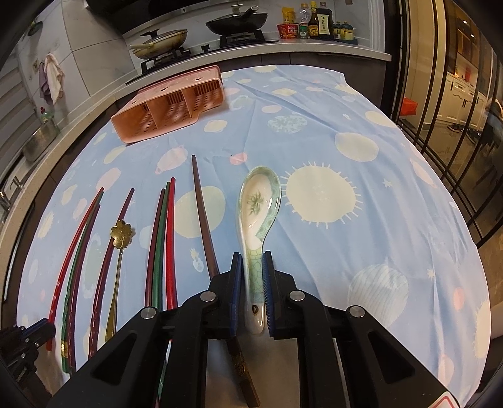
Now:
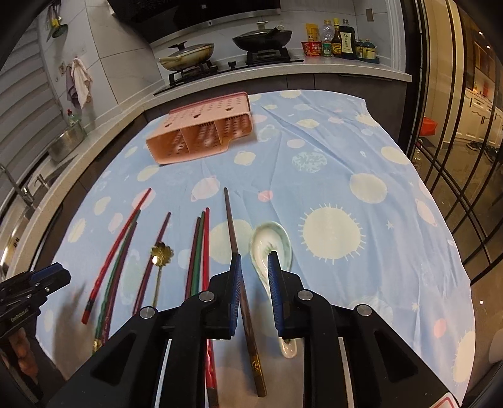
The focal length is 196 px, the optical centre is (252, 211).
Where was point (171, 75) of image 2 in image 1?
[144, 64]
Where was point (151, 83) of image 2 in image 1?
[124, 74]
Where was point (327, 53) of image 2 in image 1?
[303, 35]
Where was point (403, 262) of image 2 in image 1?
[409, 223]
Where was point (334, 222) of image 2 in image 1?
[322, 181]
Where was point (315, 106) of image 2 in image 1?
[291, 78]
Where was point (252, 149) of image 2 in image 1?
[223, 117]
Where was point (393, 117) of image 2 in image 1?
[373, 95]
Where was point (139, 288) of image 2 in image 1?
[99, 277]
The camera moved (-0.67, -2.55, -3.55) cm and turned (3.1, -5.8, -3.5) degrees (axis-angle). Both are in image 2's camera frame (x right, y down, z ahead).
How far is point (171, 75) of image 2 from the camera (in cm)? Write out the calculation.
Match in image 1: (144, 64)
Lens distortion: too large to triangulate
Depth by eye ≈ 82.4 cm
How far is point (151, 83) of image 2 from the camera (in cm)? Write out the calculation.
Match in image 1: (124, 74)
Lens distortion: too large to triangulate
Depth by eye ≈ 97.6 cm
